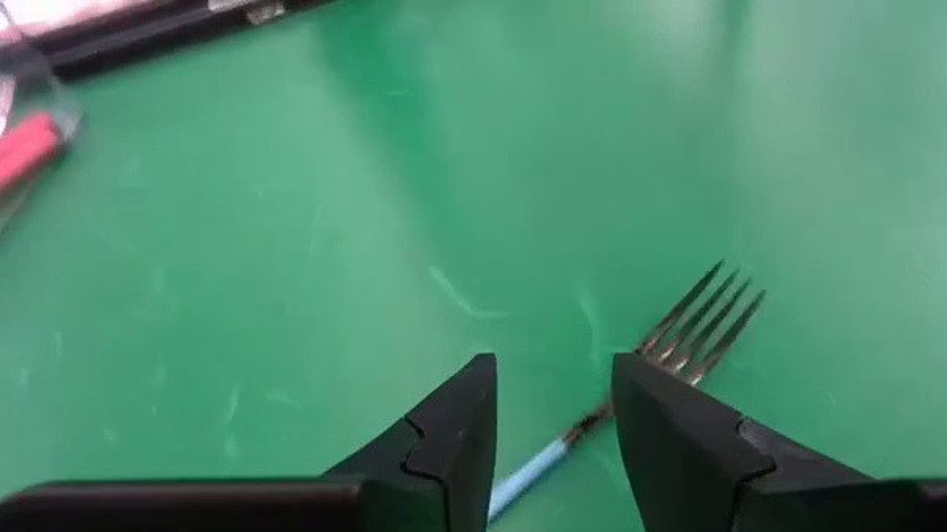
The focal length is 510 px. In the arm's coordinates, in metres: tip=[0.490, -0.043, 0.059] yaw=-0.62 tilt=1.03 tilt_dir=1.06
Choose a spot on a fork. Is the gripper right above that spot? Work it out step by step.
Fork: at (680, 354)
Where the gripper would land: (577, 466)
Offset right in the picture: about 0.037 m
Offset up in the picture: about 0.035 m
Picture right, in the arm's axes = (cos(yaw), sin(yaw)) = (cos(-0.62), sin(-0.62)) = (0.814, -0.581)
Picture up, in the arm's axes = (-sin(yaw), cos(yaw)) = (0.581, 0.814)
Move = offset right * picture right + offset up * picture up = 0.037 * (0.814, -0.581) + 0.035 * (0.581, 0.814) = (0.050, 0.007) m
New position = tip + move = (0.490, -0.043) + (0.050, 0.007) = (0.540, -0.036) m
Length of the move = sqrt(0.050^2 + 0.007^2) = 0.050 m
Lined up (within 0.02 m)? 0.050 >= 0.02, so no
